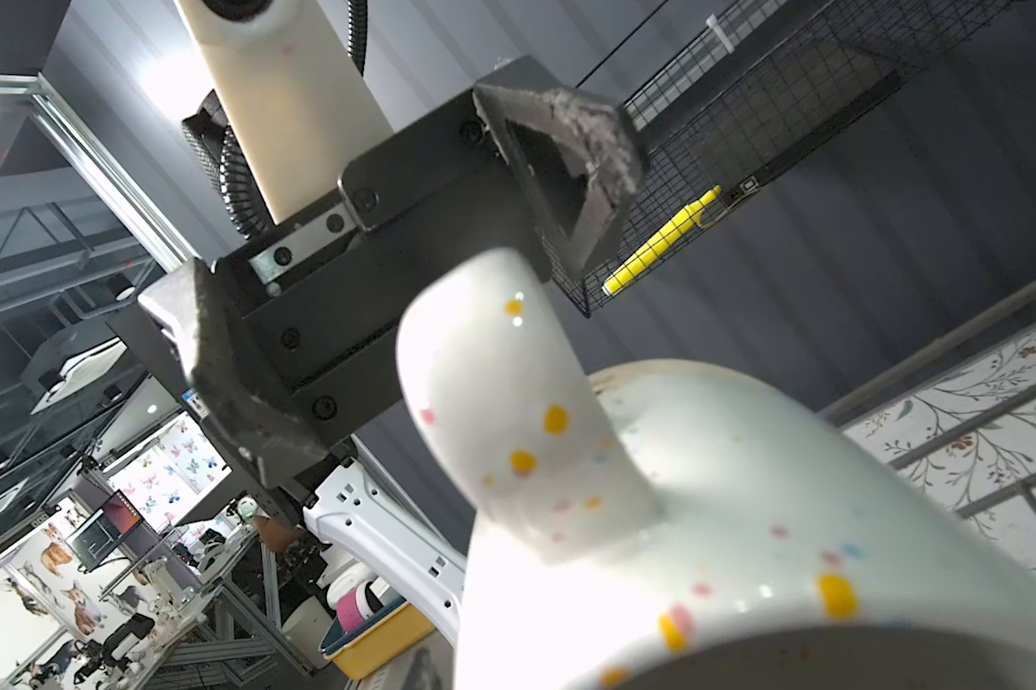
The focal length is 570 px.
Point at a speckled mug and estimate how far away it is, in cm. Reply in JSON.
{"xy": [675, 545], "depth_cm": 6.1}
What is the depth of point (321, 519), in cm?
50.3
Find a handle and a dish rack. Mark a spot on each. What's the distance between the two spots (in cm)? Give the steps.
Handle: pixel (512, 423), depth ≈ 6.0 cm
Dish rack: pixel (764, 69), depth ≈ 51.2 cm
Offset across the image ≈ 36.3 cm
Depth offset = 51.2 − 6.0 = 45.2 cm
Distance = √(offset across the image² + depth offset²) = √(36.3² + 45.2²) = 58.0 cm
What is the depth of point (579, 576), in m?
0.065
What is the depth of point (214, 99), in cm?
23.7
